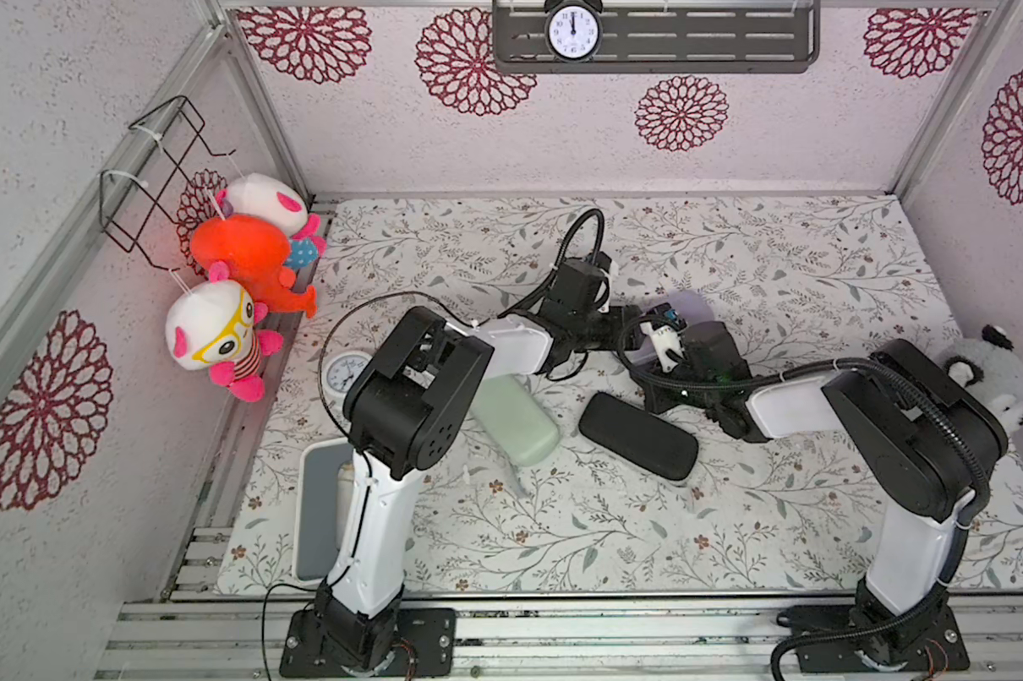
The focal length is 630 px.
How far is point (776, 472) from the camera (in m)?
0.89
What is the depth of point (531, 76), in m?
1.09
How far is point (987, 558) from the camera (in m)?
0.82
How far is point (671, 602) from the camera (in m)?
0.79
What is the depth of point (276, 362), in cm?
103.0
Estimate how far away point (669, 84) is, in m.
1.10
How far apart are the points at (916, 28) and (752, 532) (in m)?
0.82
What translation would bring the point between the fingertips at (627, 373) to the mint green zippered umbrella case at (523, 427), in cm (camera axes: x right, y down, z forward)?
-15.6, 6.5, -7.1
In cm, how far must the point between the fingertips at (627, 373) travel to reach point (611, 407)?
7.4
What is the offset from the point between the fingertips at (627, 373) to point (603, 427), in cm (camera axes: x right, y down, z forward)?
-4.2, 6.4, -7.3
